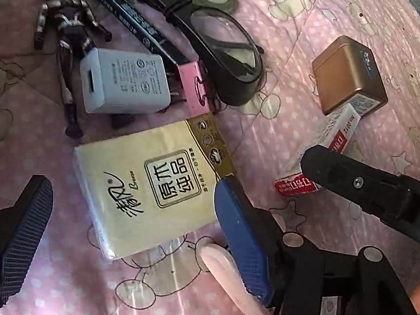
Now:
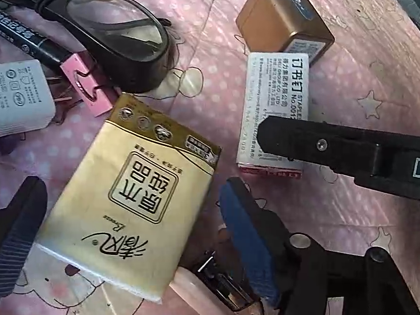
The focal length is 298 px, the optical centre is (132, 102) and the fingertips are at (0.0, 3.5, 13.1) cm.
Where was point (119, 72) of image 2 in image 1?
[222, 84]
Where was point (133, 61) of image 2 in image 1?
[235, 79]
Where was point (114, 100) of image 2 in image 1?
[215, 106]
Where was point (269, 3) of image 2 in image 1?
[344, 57]
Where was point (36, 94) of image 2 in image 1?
[158, 86]
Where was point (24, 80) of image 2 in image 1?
[150, 71]
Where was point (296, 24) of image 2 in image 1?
[361, 82]
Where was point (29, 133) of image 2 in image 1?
[139, 116]
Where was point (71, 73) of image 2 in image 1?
[190, 77]
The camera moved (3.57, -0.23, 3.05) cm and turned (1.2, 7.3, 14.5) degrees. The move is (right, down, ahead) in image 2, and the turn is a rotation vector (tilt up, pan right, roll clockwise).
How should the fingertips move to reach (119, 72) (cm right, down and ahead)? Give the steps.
In image 1: (222, 84)
Lens distortion: small
With the camera's turn undone = (222, 84) rotated by (-1.2, -7.3, -14.5) degrees = (176, 74)
Shift in x = 176 - 119 = 57 px
Pixels from centre = 176 - 132 = 44 px
Depth = (focal length * move right - pixels from centre * move ahead) / shift = (298 * 3.57 - 44 * 3.05) / 57 = (1063.86 - 134.2) / 57 = 929.66 / 57 = 16.3 cm
Right of the camera = (x - centre x) * depth / focal length = (119 - 132) * 16.3 / 298 = -0.7 cm
Down from the camera = (y - centre y) * depth / focal length = (72 - 102) * 16.3 / 298 = -1.6 cm
From the fingertips = (right, down, depth) - fingertips = (-0.7, -1.6, 16.3) - (0.0, 3.5, 13.1) = (-0.7, -5.1, 3.2) cm
Between the fingers? no
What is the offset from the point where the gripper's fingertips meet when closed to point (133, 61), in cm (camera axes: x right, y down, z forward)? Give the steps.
In image 1: (235, 79)
Lens distortion: too large to triangulate
Depth by eye ≈ 15.2 cm
Right of the camera = (x - centre x) * depth / focal length = (133 - 132) * 15.2 / 298 = 0.1 cm
Down from the camera = (y - centre y) * depth / focal length = (61 - 102) * 15.2 / 298 = -2.1 cm
From the fingertips = (right, down, depth) - fingertips = (0.1, -2.1, 15.2) - (0.0, 3.5, 13.1) = (0.1, -5.6, 2.1) cm
Between the fingers? no
